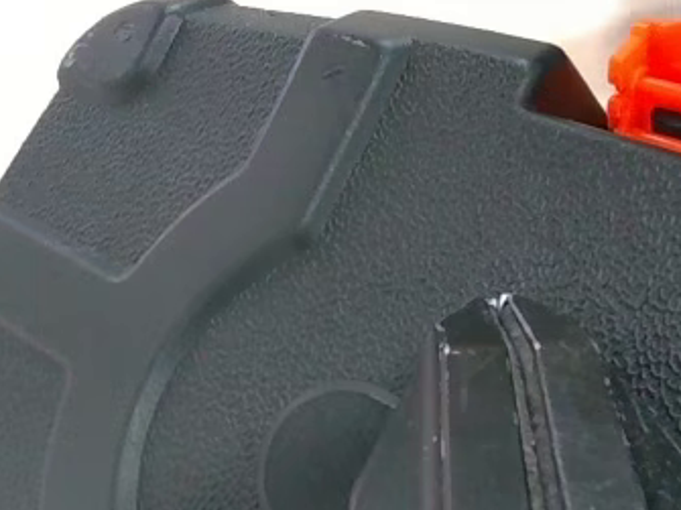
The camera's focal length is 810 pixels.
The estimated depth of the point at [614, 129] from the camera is 0.117 m.
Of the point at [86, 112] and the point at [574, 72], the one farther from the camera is the point at [86, 112].
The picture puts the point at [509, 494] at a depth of 0.061 m.
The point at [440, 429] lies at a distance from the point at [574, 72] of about 0.074 m.
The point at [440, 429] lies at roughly 0.067 m from the camera.
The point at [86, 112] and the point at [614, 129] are 0.099 m apart.
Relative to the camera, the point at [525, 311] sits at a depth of 0.088 m.
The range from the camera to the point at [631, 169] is 0.104 m.
